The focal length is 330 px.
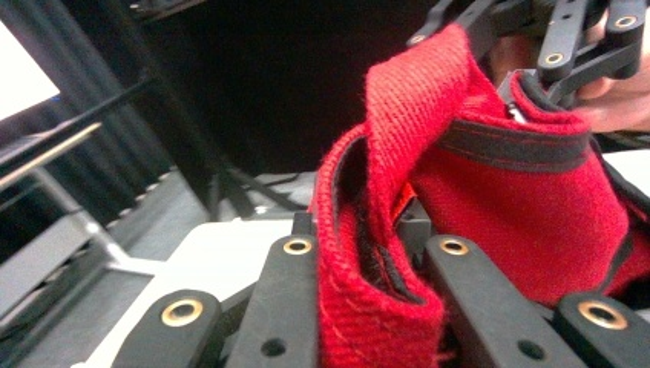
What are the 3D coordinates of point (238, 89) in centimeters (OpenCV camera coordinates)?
(-36.9, -40.4, 141.4)

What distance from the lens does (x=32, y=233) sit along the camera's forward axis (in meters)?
1.703

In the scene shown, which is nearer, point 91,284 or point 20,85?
point 20,85

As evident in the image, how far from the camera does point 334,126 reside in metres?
1.391

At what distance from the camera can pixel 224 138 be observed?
1559mm

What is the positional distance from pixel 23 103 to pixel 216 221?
906 millimetres

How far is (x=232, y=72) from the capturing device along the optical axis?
1.366 m

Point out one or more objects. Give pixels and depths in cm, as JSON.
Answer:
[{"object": "red cloth", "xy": [384, 307], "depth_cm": 5.7}]

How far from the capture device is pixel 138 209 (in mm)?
2281

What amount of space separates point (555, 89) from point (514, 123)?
0.197 feet

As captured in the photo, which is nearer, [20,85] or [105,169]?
[20,85]

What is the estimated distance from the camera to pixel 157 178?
2.450 meters

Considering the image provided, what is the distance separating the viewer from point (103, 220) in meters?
2.098

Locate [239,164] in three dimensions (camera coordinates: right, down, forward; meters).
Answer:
(-0.422, -0.098, 1.650)

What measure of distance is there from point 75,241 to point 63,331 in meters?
0.406

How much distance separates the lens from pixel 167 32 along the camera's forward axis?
129.6cm

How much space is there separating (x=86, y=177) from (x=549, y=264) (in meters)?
2.438
